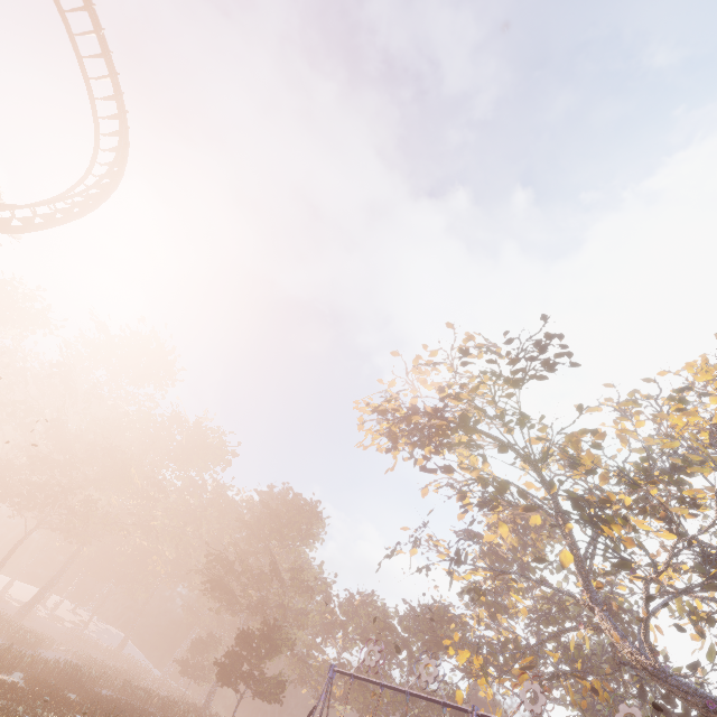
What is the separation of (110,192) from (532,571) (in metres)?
53.4

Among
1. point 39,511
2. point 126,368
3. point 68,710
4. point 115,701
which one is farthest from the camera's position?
point 126,368

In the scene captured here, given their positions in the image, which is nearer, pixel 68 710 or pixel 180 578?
pixel 68 710

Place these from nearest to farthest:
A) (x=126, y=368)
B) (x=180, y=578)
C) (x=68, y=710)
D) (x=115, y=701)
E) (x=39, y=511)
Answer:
(x=68, y=710)
(x=115, y=701)
(x=39, y=511)
(x=126, y=368)
(x=180, y=578)

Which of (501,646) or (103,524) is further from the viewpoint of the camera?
(103,524)

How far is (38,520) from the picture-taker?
47000 millimetres

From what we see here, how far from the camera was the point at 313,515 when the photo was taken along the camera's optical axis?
179ft

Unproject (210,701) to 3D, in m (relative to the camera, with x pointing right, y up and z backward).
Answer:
(-17.71, -40.98, -42.78)

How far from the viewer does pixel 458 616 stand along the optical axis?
4019 centimetres

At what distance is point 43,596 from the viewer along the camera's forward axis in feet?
161

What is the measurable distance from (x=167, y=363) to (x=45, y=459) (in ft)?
80.4

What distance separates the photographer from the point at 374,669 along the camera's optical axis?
151 feet

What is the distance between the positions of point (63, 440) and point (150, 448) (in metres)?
12.5

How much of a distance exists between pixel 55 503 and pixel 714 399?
6913 cm

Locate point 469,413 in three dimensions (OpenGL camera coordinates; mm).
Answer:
(7511, -3737, -24156)

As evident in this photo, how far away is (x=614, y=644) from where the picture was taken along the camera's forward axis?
19.9 m

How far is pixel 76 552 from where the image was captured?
2105 inches

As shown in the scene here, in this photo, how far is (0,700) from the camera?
591 inches

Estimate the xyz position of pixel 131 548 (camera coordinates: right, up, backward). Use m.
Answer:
(-43.78, -36.65, -69.19)

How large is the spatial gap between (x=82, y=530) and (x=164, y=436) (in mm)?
16375

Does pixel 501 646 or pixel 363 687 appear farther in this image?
pixel 363 687

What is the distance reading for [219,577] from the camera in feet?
147

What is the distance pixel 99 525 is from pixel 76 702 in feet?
120
